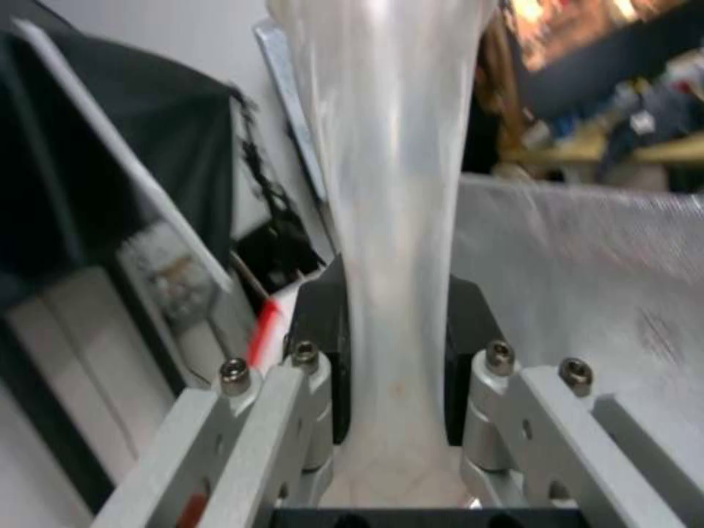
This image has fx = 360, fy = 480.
<question>Tell me the distance from the viewpoint to the surface at (169, 70). Use cm.</question>
<answer>I'd estimate 106.2 cm.</answer>
<question>Tell me the distance from the viewpoint to the surface at (205, 354). Use cm.</question>
<answer>I'd estimate 161.7 cm.</answer>
<question>Tell me the distance from the viewpoint to the surface at (130, 93). Use cm.</question>
<answer>I'd estimate 98.0 cm.</answer>
<question>Tell me the distance from the viewpoint to the surface at (128, 176). Use cm.</question>
<answer>I'd estimate 103.0 cm.</answer>
